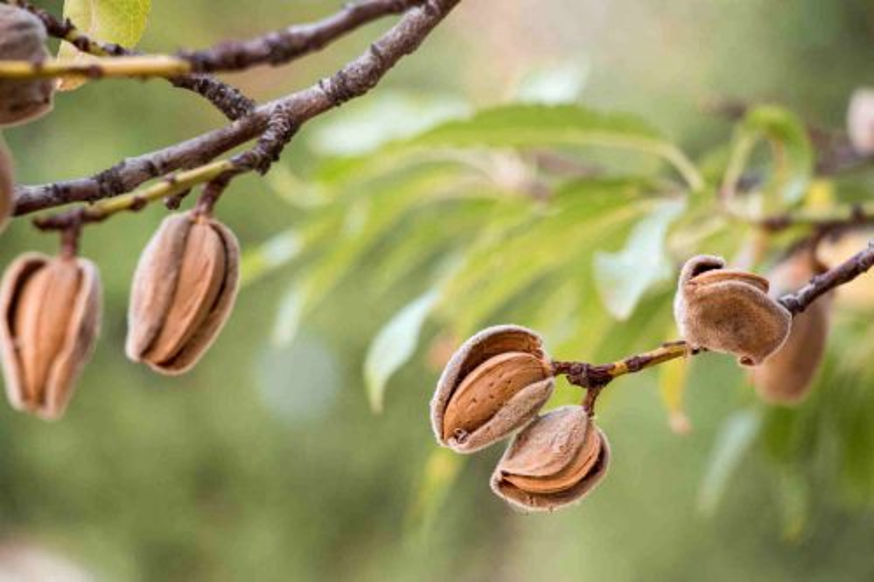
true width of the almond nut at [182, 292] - 0.9 inches
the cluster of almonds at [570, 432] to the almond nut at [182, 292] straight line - 3.7 inches
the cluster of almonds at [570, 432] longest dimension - 3.7 inches
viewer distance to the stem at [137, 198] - 15.7 inches
